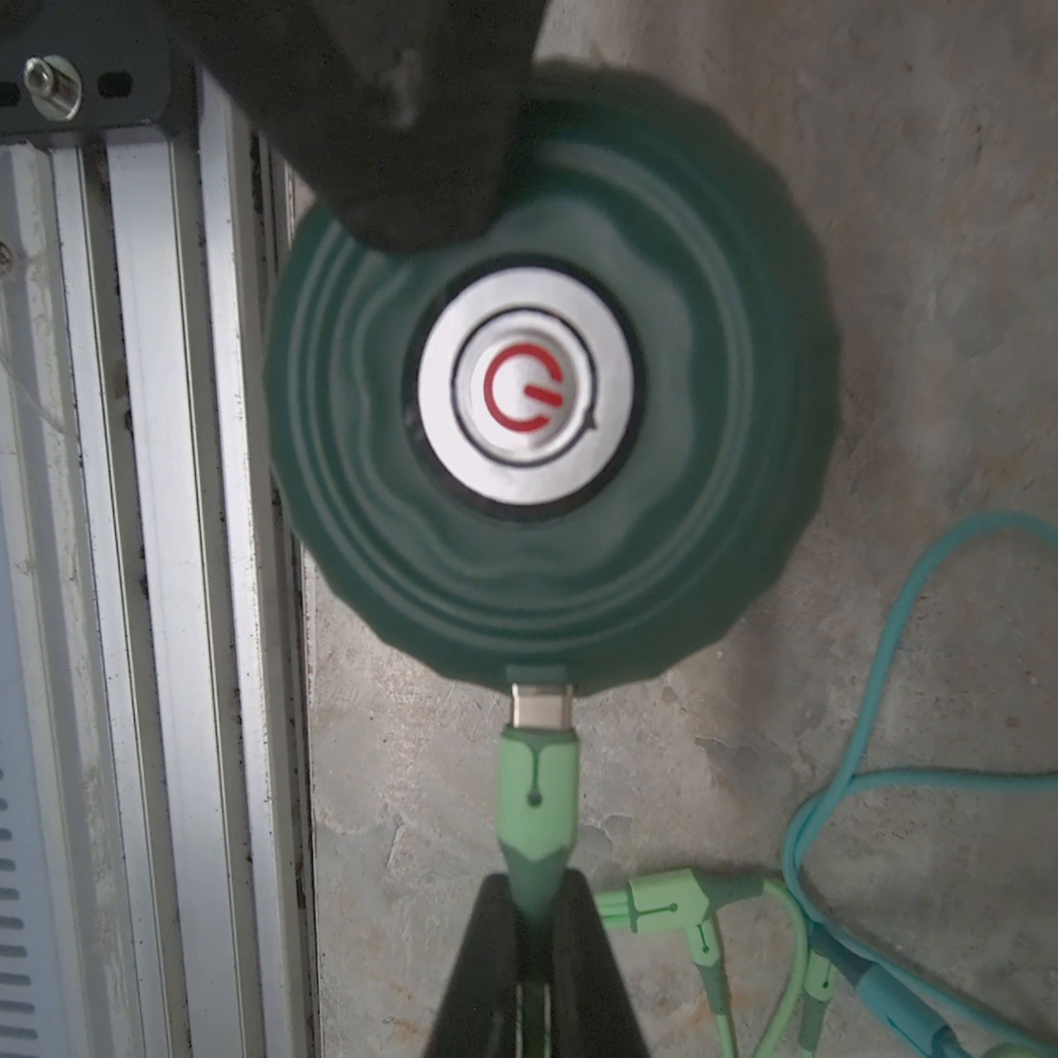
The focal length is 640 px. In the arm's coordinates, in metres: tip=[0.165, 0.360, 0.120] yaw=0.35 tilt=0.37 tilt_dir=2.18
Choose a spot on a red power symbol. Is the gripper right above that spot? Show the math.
Red power symbol: pixel (547, 396)
Going straight down, the gripper lands at: (566, 674)
Gap right in the picture ~ 0.003 m
Gap up in the picture ~ 0.067 m
Picture right, in the arm's axes = (cos(yaw), sin(yaw)) = (cos(0.35), sin(0.35)) = (0.939, 0.343)
Picture up, in the arm's axes = (-sin(yaw), cos(yaw)) = (-0.343, 0.939)
Move = gap right * picture right + gap up * picture up = 0.003 * (0.939, 0.343) + 0.067 * (-0.343, 0.939) = (-0.020, 0.064) m
Goal = tip + move = (0.165, 0.360) + (-0.020, 0.064) = (0.145, 0.424) m
Distance to move = sqrt((-0.020)**2 + 0.064**2) = 0.067 m
Lined up (within 0.02 m)? 0.067 >= 0.02, so no
